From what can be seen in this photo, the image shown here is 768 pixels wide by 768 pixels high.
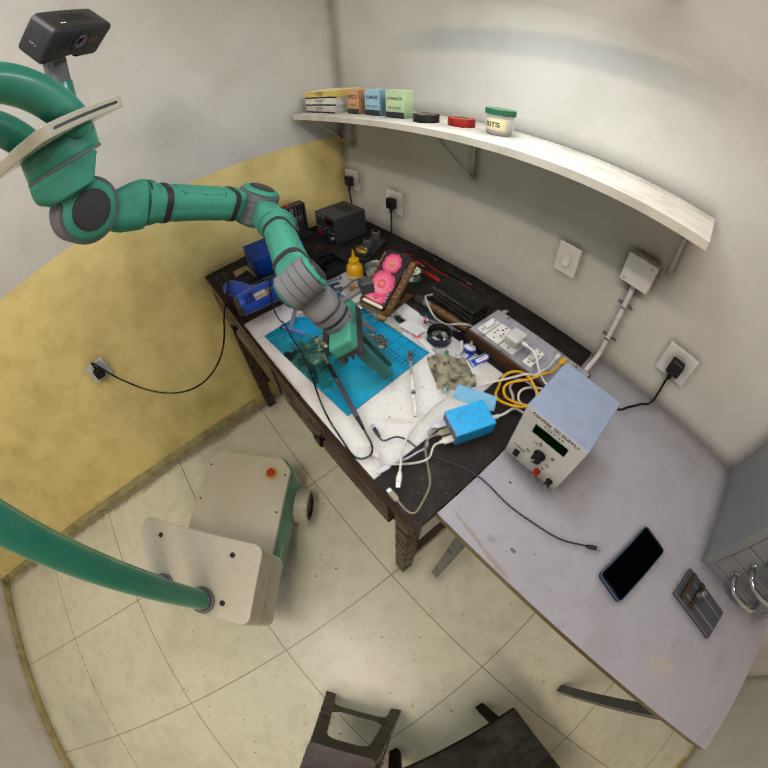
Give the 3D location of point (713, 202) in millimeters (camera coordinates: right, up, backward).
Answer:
(590, 325, -362)

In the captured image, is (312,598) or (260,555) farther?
(312,598)

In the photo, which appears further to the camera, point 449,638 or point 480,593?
point 480,593

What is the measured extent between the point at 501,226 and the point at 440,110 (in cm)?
36.1

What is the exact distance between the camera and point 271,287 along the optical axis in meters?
0.868

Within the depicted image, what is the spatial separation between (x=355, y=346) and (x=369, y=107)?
0.658m

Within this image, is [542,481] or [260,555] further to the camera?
[260,555]

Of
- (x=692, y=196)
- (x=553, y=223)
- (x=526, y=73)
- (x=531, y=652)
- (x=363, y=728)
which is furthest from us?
(x=531, y=652)

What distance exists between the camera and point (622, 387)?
28.23 inches

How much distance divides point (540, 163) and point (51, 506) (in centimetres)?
210.4

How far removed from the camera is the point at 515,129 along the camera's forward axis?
1.988 ft

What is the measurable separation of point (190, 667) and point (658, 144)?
203.6cm

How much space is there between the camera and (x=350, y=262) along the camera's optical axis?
0.886 metres

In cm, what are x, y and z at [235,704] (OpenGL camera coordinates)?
(-54.4, -117.4, -80.8)

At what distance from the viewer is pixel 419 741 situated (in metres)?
0.739

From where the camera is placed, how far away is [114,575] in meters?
0.422

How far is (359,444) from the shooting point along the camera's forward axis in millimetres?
658

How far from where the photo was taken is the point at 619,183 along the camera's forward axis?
400 millimetres

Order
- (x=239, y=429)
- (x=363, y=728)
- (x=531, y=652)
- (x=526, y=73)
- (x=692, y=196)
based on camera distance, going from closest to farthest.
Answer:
(x=692, y=196) → (x=526, y=73) → (x=363, y=728) → (x=531, y=652) → (x=239, y=429)

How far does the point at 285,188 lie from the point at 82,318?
83.1cm

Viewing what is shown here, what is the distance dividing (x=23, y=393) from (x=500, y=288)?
1637 mm

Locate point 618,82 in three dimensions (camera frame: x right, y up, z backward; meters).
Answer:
(0.433, 0.557, -0.364)

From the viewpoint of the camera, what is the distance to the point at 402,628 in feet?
3.368
